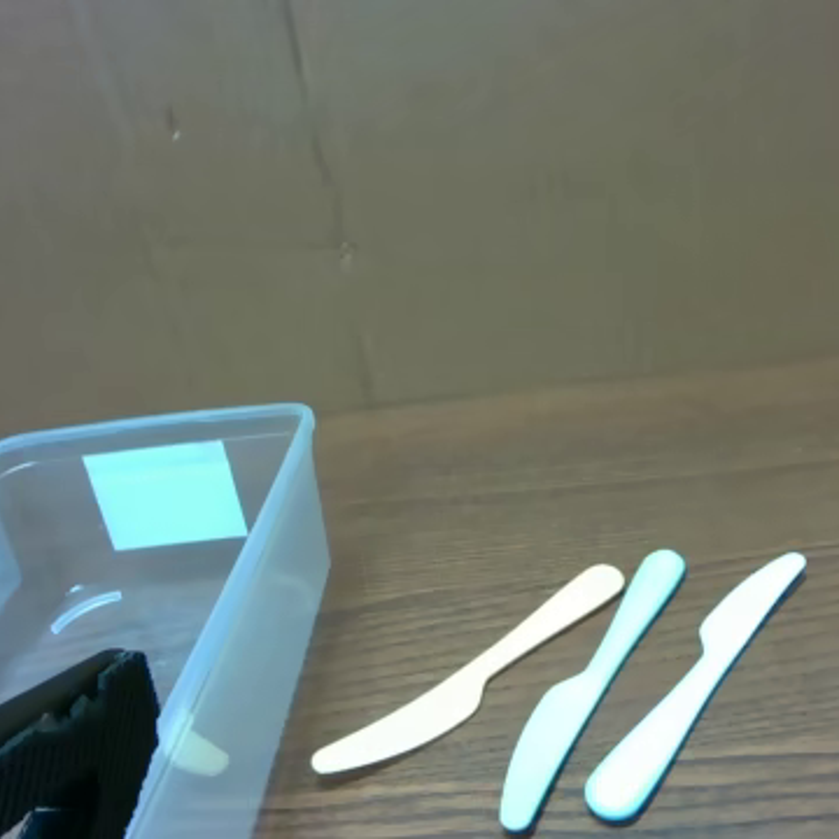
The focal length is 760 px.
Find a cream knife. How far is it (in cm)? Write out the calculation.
Location: (474, 674)
Edges: (337, 772), (623, 579)
Apparent span = √((623 − 337)² + (772 − 579)²) = 345 px
Real span ≈ 16.5 cm
Distance from the camera = focal length × real span ÷ apparent span = 760 × 16.5 ÷ 345 = 36.3 cm
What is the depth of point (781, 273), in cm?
59.7
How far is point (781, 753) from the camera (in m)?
0.292
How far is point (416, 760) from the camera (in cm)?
31.2
